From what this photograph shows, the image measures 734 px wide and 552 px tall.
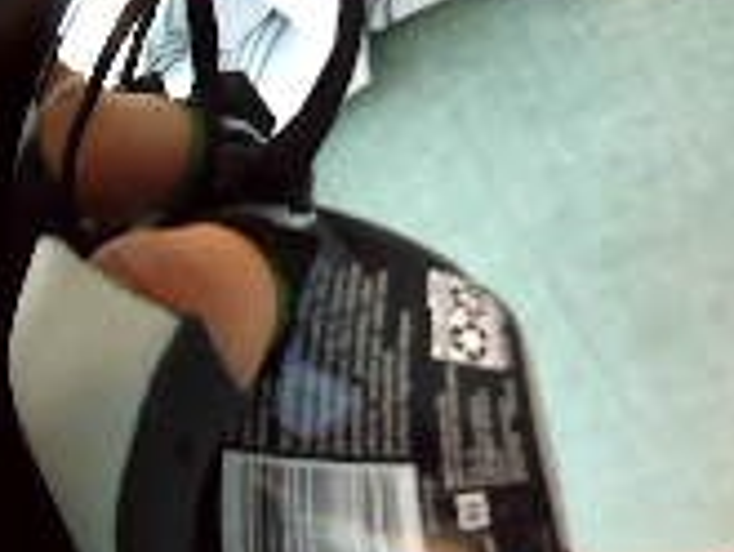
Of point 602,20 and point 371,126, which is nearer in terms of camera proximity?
point 602,20

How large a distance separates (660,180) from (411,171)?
107 mm

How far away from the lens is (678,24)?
0.070m

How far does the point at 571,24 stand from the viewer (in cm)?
9.7

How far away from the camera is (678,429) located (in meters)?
0.120

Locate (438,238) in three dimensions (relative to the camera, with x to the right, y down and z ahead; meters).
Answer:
(0.032, -0.017, 0.167)

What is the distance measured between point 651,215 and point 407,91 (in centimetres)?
11.8

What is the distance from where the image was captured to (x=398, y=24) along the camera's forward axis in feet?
0.486

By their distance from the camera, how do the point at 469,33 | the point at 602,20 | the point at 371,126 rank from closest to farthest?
1. the point at 602,20
2. the point at 469,33
3. the point at 371,126

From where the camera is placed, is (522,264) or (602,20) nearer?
(602,20)

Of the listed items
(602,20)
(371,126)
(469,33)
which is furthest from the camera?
(371,126)

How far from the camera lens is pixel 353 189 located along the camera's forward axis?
0.633ft

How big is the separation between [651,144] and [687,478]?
18.6 cm

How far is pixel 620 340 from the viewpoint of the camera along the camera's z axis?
0.409 feet

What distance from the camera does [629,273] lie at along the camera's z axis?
113 mm

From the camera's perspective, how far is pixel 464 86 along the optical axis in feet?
0.441

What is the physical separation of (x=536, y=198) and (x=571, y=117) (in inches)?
1.36

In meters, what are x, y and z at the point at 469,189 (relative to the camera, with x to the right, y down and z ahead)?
(0.041, -0.036, 0.147)

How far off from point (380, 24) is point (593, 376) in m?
0.188

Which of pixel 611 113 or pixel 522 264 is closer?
pixel 611 113

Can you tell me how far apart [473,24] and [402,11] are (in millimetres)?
33

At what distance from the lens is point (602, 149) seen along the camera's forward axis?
105mm

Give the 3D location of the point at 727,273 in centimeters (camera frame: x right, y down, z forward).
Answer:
(12.7, 0.1, 8.5)
